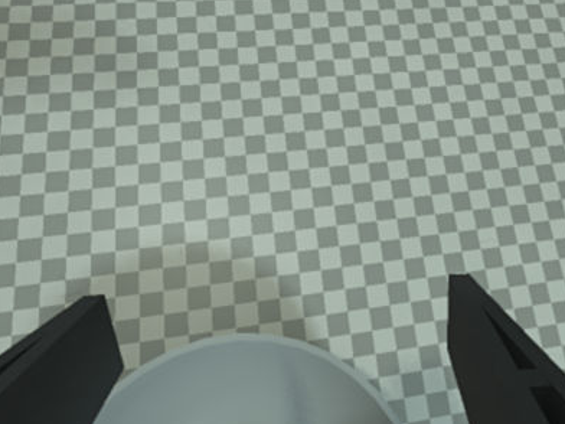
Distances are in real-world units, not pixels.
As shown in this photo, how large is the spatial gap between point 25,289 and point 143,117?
113mm

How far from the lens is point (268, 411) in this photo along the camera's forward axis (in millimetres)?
242

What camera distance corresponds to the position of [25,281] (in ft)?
0.870

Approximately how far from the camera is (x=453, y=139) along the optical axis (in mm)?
275

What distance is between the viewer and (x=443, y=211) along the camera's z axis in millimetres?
265

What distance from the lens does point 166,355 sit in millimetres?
197

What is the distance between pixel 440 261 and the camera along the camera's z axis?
0.849ft

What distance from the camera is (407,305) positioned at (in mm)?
255

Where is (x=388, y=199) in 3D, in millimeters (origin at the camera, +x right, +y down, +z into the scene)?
(67, -8, 268)

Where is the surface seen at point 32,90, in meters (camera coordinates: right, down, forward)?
(-0.148, -0.075, 0.288)

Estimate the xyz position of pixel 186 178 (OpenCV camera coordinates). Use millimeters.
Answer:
(-55, -21, 274)

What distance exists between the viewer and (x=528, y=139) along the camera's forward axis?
27.3 cm

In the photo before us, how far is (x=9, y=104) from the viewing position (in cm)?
28.7

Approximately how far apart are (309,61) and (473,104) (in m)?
0.116
